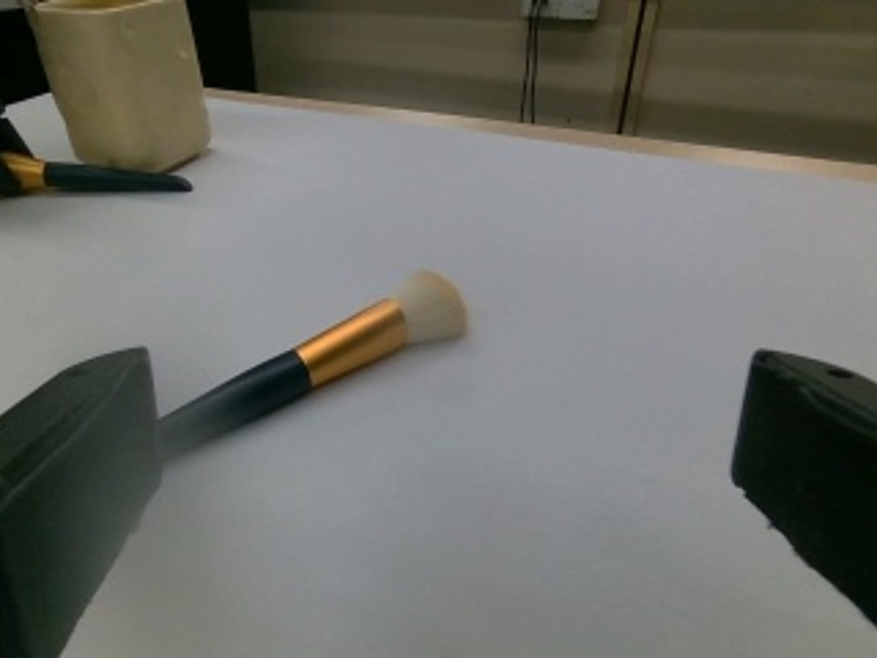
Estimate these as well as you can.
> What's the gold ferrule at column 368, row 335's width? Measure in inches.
0.7 in.
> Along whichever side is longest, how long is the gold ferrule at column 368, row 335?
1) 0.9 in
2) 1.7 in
2
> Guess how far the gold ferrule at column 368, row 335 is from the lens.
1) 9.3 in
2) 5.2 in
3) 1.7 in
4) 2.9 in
1
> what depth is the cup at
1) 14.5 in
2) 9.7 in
1
